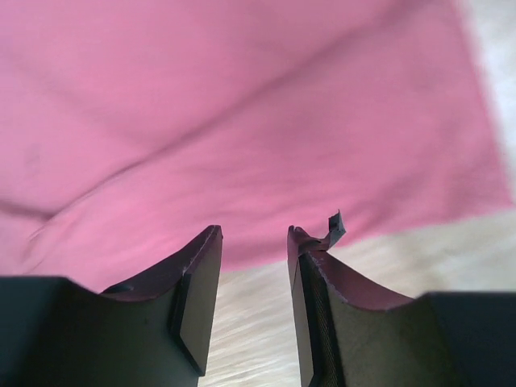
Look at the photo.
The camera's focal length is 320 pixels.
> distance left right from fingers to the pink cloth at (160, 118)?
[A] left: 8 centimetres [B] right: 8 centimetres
[A]
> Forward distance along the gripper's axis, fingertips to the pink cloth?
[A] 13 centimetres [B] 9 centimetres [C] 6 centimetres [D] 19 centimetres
[A]
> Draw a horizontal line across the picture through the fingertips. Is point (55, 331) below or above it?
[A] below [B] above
[A]
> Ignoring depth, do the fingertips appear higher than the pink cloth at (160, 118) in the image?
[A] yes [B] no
[B]
